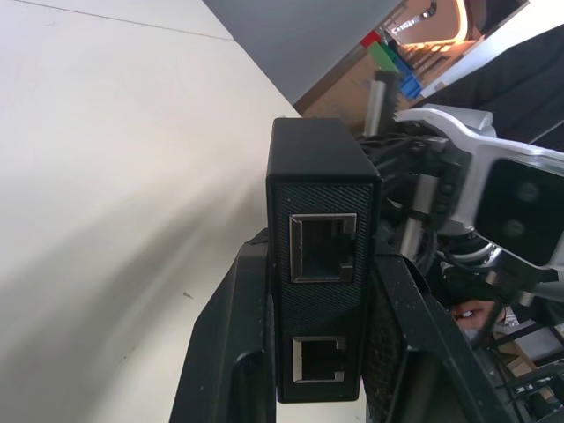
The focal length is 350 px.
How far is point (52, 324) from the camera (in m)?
0.138
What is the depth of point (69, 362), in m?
0.136
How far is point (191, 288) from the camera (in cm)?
20.4
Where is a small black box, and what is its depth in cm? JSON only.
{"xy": [322, 180], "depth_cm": 6.5}
